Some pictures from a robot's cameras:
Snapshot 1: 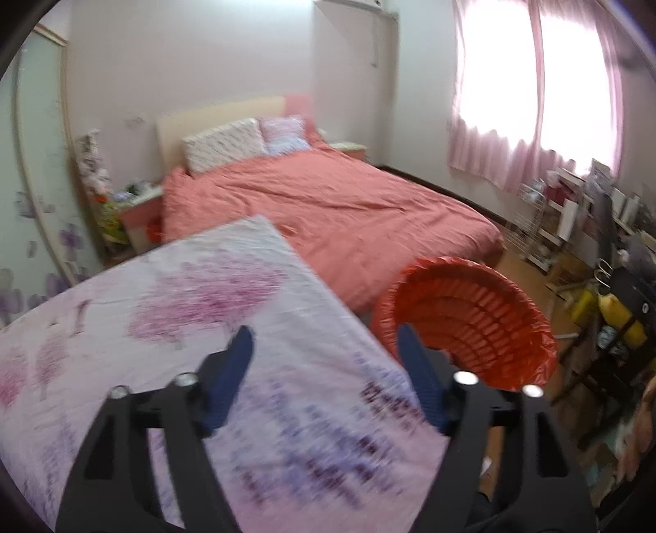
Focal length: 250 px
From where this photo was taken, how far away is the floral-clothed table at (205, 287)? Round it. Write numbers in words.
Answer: thirty-five centimetres
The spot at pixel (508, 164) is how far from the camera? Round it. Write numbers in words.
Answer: one hundred sixty-six centimetres
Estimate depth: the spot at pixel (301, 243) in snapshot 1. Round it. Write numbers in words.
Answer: ninety centimetres
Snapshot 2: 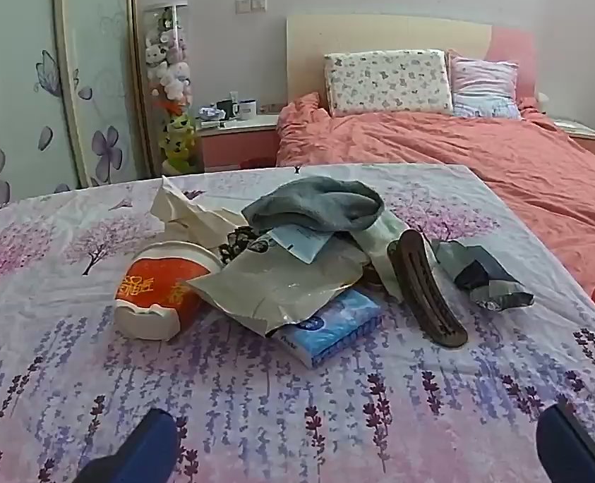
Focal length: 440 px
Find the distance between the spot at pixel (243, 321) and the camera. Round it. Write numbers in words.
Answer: thirty centimetres
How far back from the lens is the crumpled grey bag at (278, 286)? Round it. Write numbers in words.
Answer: thirty-two centimetres
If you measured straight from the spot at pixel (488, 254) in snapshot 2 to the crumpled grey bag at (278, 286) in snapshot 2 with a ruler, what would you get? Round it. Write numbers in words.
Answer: eighteen centimetres
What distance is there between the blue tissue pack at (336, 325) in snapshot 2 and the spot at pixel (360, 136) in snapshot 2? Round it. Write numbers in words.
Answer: one hundred fifty-nine centimetres
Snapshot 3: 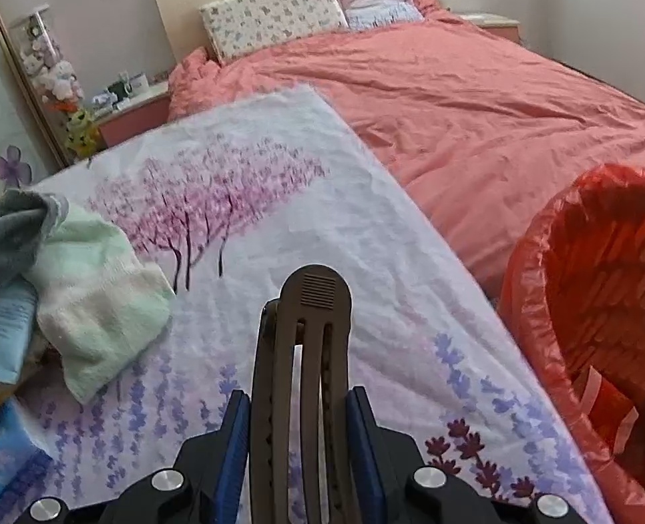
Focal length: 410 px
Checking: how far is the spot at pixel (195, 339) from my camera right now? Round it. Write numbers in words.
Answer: nineteen centimetres
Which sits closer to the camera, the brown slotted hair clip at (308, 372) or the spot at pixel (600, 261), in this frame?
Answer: the brown slotted hair clip at (308, 372)
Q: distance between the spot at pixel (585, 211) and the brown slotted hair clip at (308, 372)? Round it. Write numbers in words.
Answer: twenty-two centimetres
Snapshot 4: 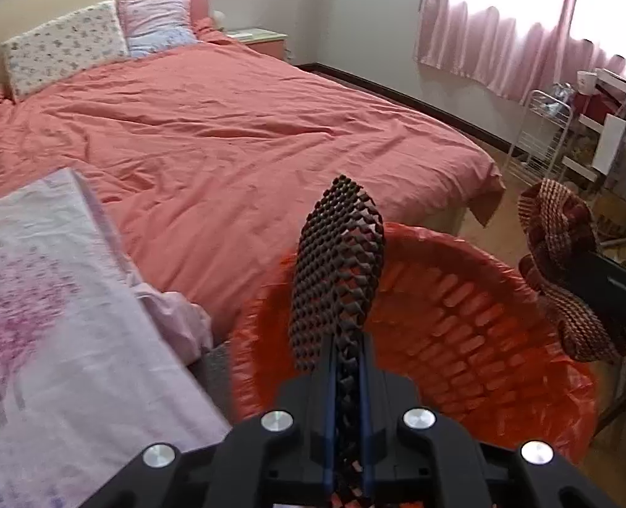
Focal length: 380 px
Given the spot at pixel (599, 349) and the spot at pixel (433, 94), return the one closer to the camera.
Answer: the spot at pixel (599, 349)
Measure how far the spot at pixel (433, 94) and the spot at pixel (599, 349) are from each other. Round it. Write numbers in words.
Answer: two hundred sixty-six centimetres
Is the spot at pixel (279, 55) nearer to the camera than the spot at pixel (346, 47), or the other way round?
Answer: the spot at pixel (279, 55)
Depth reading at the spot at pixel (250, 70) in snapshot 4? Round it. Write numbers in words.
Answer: one hundred forty-nine centimetres
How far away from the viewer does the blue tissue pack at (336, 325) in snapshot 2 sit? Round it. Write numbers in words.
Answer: thirty centimetres
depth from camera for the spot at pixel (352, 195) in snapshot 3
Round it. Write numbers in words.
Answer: twenty-five centimetres
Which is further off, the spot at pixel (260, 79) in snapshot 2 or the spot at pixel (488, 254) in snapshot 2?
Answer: the spot at pixel (260, 79) in snapshot 2
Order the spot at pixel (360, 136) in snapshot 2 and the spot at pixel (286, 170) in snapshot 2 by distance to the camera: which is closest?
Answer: the spot at pixel (286, 170) in snapshot 2
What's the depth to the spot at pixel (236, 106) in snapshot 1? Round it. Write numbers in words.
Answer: one hundred seventy-eight centimetres
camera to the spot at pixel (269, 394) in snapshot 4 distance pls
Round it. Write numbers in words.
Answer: twenty-five centimetres
